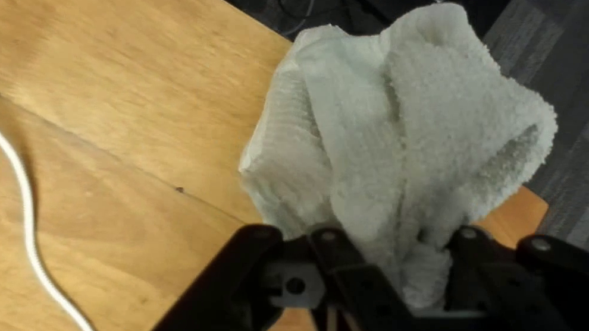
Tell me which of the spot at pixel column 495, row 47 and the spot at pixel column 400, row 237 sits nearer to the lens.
The spot at pixel column 400, row 237
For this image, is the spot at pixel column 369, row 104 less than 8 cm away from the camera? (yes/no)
No
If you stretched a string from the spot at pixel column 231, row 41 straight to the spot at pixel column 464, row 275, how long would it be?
27.4 cm
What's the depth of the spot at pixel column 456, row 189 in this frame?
12.7 cm
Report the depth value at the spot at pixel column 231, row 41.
34.0 cm
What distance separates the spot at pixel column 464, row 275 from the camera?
11.6 cm
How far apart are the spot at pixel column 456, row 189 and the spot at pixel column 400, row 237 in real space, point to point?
2.2 cm
